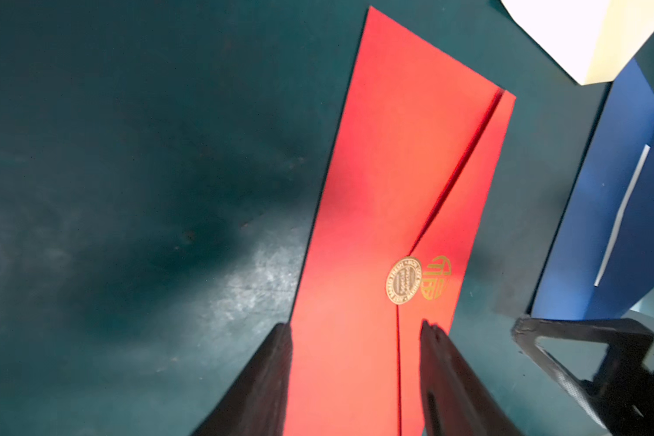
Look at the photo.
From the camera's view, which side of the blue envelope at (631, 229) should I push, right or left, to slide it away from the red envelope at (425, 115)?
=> left
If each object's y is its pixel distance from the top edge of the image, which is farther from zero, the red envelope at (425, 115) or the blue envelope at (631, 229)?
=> the blue envelope
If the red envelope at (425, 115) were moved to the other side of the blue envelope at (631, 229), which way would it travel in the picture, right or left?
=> right
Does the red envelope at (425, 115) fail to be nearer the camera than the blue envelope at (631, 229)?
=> no
